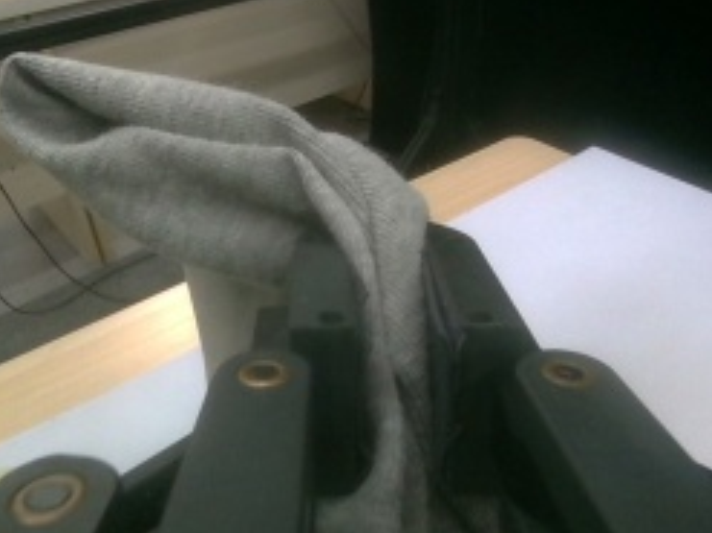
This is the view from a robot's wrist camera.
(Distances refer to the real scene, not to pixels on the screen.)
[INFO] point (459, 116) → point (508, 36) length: 0.28 meters
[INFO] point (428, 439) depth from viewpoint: 0.09 meters
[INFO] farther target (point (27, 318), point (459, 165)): point (27, 318)
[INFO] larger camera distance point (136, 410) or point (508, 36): point (508, 36)
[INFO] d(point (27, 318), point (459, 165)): 1.14 meters
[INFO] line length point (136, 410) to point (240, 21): 1.34 meters
